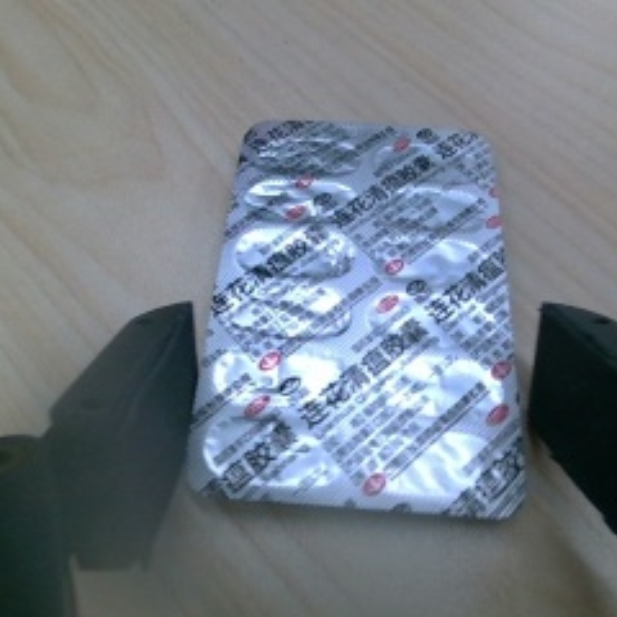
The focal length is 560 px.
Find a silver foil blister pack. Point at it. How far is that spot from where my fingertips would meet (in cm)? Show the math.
Where the fingertips would meet: at (361, 350), depth: about 11.2 cm
Silver foil blister pack: at (358, 402), depth: about 9.8 cm
Forward = object depth - fingertip depth = 9.8 - 11.2 = -1.4 cm
Right of the fingertips: about -0.2 cm
Down from the fingertips: about 0.8 cm
Straight-line distance = sqrt(forward^2 + right^2 + down^2) = sqrt((-1.4)^2 + (-0.2)^2 + 0.8^2) = 1.6 cm
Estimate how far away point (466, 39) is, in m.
0.157
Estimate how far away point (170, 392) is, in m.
0.080
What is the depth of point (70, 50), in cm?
15.6
